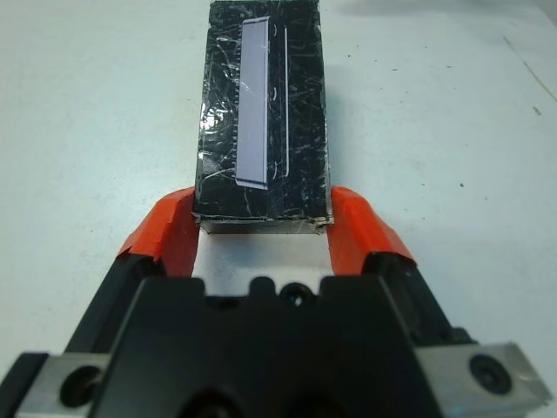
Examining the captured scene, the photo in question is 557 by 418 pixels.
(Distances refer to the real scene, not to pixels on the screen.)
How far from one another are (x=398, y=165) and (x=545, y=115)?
10.8 cm

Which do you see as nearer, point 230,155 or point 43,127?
point 230,155

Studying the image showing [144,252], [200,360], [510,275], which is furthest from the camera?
[510,275]

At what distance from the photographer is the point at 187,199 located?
10.6 centimetres

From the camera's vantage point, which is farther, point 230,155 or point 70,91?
point 70,91

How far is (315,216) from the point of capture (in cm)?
10.5

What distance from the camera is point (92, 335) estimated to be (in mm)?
58

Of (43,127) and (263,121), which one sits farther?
(43,127)

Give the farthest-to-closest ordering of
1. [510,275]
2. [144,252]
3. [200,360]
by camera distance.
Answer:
[510,275], [144,252], [200,360]

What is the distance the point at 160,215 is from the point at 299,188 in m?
0.055

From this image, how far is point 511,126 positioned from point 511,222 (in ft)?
0.221

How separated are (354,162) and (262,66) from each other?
0.068m

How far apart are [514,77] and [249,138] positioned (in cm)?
19.3

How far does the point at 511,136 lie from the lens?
0.148 m

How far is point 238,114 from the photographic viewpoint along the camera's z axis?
0.392 ft

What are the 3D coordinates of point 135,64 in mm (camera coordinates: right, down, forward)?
(-97, -119, 198)

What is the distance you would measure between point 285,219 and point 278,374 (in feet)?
0.219

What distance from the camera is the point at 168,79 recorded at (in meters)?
0.190

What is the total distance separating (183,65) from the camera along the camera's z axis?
7.71 inches

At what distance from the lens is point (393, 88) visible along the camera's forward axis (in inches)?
6.62

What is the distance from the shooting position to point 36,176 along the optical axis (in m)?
0.159

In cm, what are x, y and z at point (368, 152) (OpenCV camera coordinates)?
(5.9, -3.8, 14.7)

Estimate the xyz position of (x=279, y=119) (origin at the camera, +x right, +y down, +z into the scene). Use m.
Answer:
(0.007, -0.045, 0.117)
